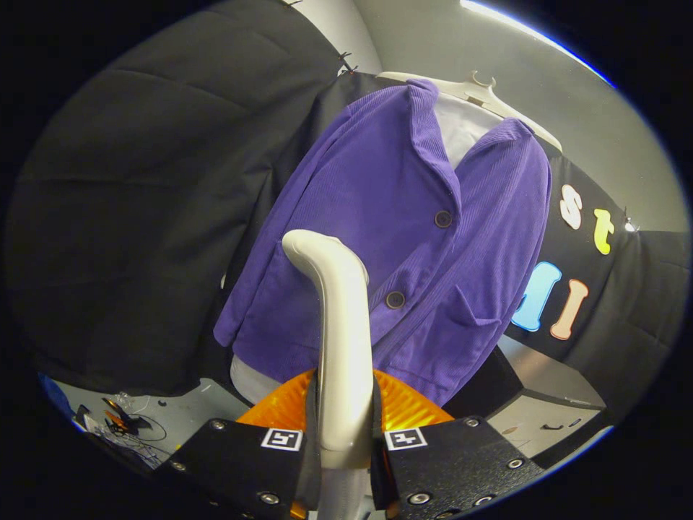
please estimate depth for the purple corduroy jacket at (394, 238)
Approximately 27.9 centimeters.
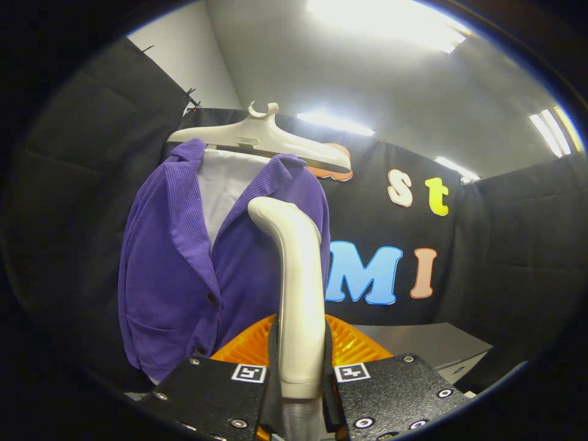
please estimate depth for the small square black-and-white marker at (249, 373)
Approximately 5.5 centimeters.
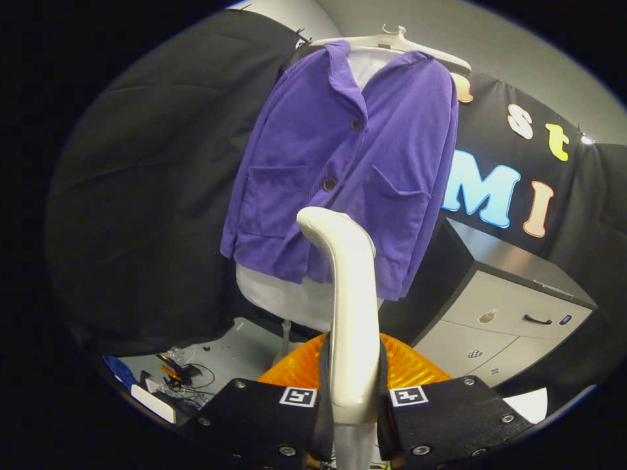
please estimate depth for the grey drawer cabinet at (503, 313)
Approximately 27.2 centimeters.
